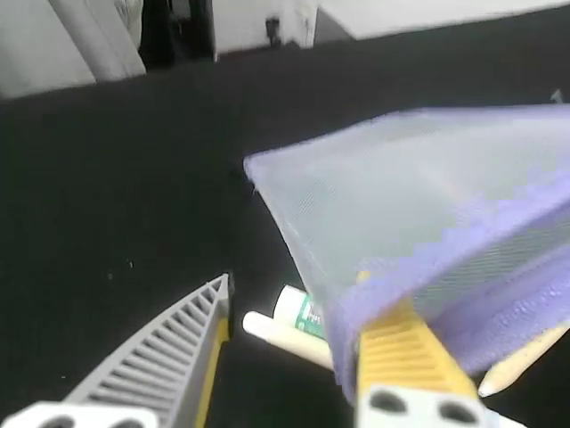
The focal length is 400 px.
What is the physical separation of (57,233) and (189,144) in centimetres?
11.1

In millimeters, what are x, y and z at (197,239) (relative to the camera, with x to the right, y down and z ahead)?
(-49, 19, 259)

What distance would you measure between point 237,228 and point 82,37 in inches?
16.96

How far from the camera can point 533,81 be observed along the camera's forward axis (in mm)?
372

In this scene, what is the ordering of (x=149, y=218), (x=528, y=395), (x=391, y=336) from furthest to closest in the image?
(x=149, y=218) → (x=528, y=395) → (x=391, y=336)

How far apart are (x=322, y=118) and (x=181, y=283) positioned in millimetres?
178

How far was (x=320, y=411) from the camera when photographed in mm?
198

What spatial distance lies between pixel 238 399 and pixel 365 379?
12.2cm

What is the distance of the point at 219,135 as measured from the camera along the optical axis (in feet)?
1.048

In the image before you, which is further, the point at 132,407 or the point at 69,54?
the point at 69,54

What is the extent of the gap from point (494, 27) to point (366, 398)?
1.507 ft

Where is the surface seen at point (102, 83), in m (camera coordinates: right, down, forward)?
(-0.148, -0.109, 0.352)

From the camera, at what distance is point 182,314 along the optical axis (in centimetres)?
12.4

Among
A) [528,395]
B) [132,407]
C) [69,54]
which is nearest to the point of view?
[132,407]

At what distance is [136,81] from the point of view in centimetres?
35.3

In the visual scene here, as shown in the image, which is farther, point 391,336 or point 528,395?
point 528,395

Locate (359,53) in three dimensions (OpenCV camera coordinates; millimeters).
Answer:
(81, -147, 387)

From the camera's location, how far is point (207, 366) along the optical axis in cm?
11.6

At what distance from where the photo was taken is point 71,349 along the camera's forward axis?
0.214 m

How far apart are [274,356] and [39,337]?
12.6 cm

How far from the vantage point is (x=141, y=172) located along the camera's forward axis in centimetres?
29.3

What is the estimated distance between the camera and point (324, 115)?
336 mm

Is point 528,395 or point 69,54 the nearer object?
point 528,395
